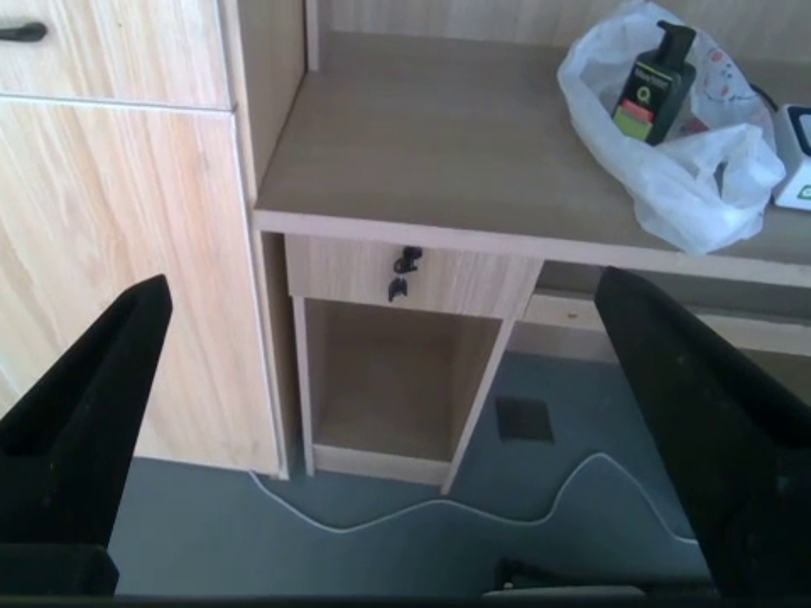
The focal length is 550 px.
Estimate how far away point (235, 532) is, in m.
1.030
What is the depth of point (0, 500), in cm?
7.6
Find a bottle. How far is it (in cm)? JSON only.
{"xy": [661, 75], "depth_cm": 60.9}
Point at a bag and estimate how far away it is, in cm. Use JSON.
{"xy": [698, 179], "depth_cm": 52.7}
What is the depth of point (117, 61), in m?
0.486
